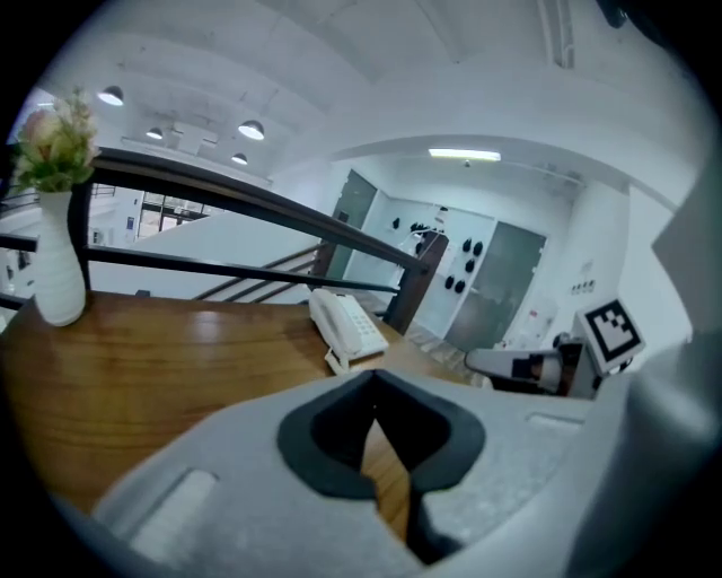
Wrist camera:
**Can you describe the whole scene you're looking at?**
I'm looking over a brown table with a white vase of flowers on the left and a white corded phone near the far edge, with my gripper at the bottom of the view. Behind the table is a dark railing, and beyond it a bright, white-walled interior with hanging lamps and doors. On the right there is a black-and-white square marker.

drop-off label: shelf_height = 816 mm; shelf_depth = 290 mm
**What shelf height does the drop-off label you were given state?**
816 mm

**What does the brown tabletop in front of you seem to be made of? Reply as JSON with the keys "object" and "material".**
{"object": "tabletop", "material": "wood"}

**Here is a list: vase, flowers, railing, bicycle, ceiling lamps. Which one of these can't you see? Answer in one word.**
Bicycle

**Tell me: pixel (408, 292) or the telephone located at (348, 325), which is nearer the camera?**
It's the telephone located at (348, 325).

